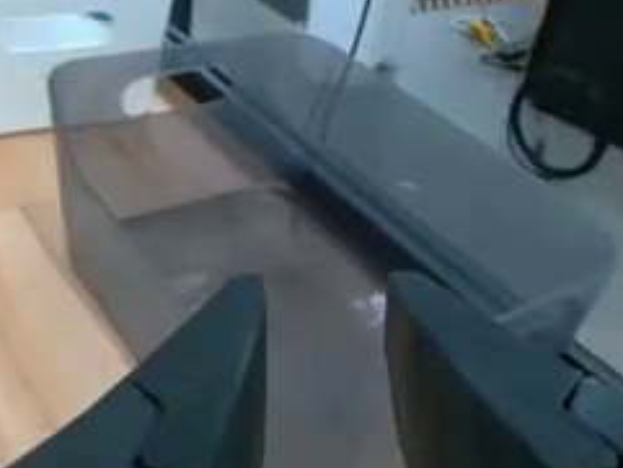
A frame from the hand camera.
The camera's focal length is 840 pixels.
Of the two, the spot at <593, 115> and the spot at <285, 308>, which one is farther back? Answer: The spot at <593, 115>.
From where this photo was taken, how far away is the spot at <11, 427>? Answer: 28.5 cm.
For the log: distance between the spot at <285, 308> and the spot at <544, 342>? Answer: 12.0 cm.
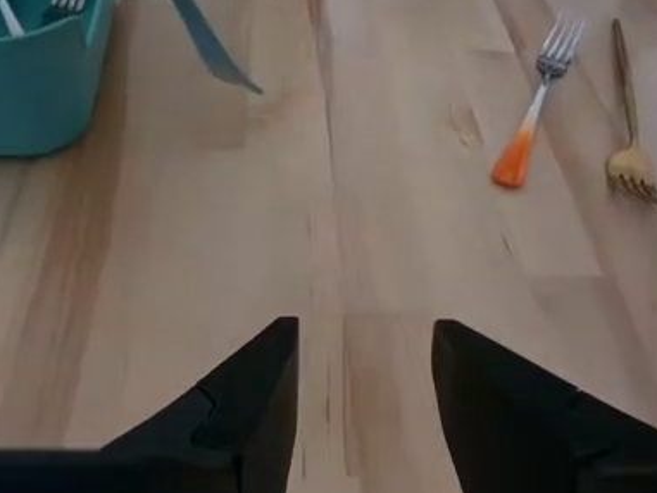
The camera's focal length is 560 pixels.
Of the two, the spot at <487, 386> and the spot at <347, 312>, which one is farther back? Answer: The spot at <347, 312>.
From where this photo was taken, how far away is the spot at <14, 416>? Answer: 21.2 cm.
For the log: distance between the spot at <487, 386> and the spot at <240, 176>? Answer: 23.7 cm.
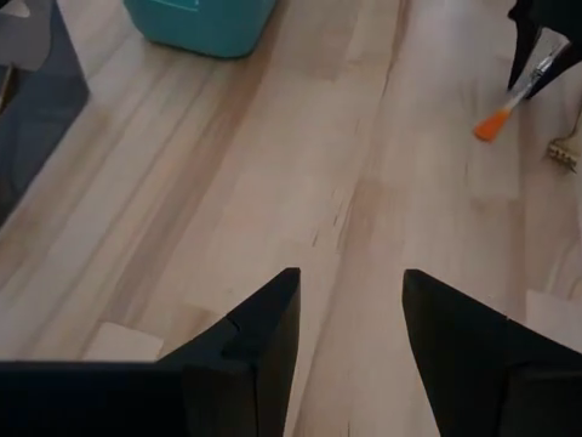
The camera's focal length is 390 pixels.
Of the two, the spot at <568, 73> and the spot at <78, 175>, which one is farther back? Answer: The spot at <568, 73>.
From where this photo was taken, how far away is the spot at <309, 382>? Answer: 24.0 cm.
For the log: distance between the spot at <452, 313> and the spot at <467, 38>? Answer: 44.5 cm.
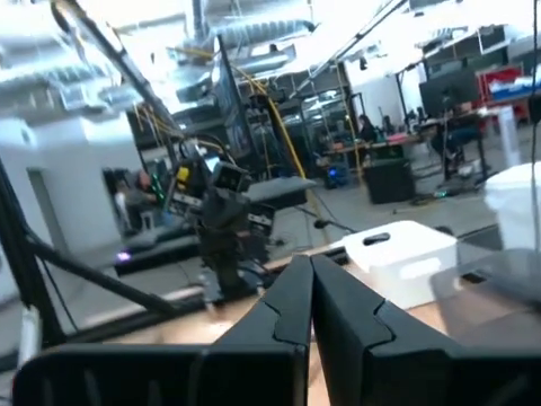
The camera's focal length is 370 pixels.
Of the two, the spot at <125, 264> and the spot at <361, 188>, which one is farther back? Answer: The spot at <361, 188>.
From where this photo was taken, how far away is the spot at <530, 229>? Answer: 187.7 cm.
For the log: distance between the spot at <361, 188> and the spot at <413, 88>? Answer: 156.6 cm.
